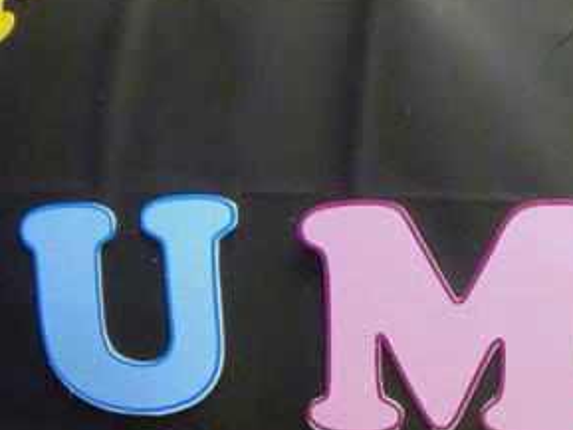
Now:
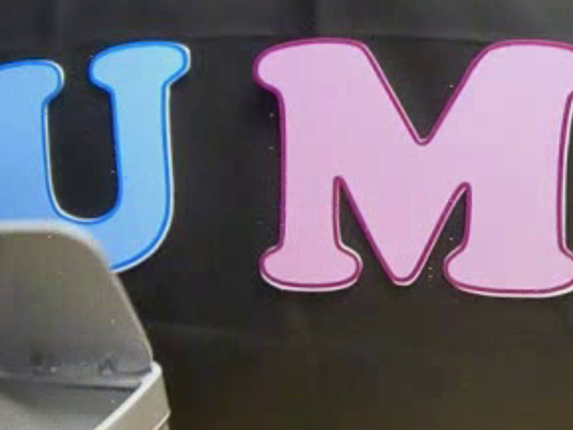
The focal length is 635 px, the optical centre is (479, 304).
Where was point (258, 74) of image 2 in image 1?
[303, 233]
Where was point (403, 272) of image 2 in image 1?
[443, 421]
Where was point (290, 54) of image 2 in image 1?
[332, 215]
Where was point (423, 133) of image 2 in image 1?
[458, 293]
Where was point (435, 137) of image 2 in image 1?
[469, 297]
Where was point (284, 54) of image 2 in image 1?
[327, 214]
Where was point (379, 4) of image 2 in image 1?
[413, 163]
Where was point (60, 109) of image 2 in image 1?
[112, 255]
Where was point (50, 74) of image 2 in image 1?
[102, 218]
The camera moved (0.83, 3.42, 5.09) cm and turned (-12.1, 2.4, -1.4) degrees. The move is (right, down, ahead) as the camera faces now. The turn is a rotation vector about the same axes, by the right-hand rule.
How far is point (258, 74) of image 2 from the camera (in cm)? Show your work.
Same point in image 1: (303, 233)
Lens distortion: too large to triangulate
Depth by eye ≈ 61.5 cm
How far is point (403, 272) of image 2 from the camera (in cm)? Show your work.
Same point in image 1: (443, 421)
Lens distortion: too large to triangulate
Depth by eye ≈ 69.3 cm
